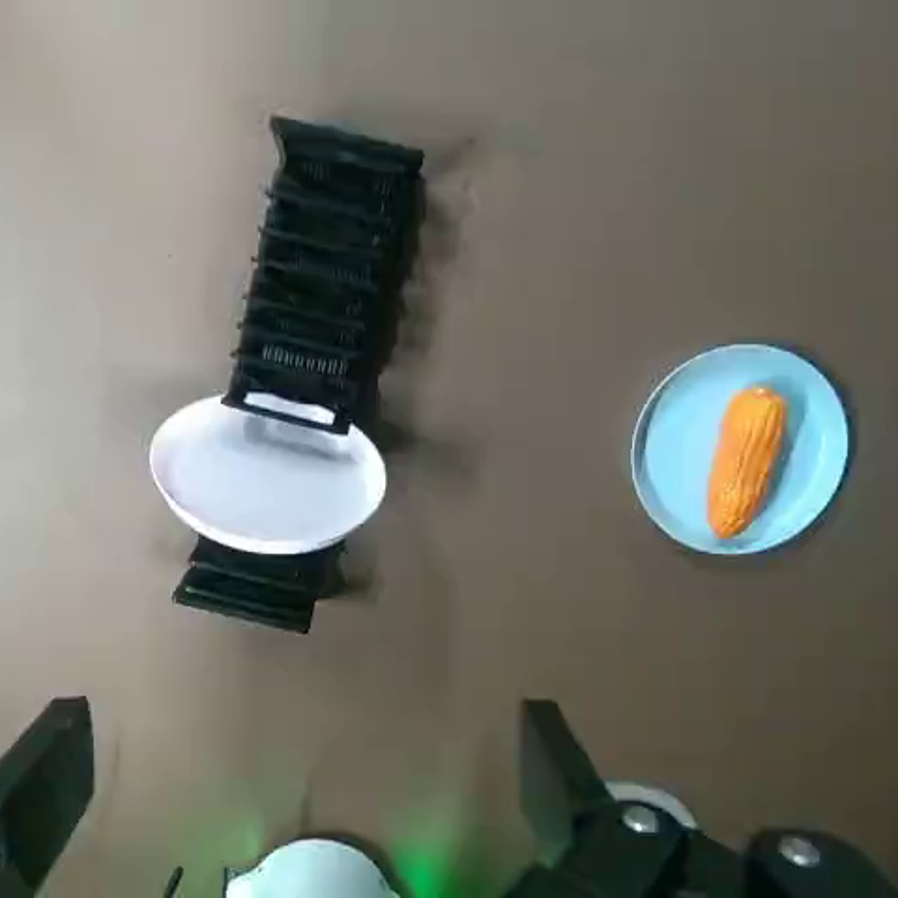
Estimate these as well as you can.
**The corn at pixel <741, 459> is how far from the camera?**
about 60.5 centimetres

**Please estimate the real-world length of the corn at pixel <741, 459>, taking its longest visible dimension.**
about 13.0 centimetres

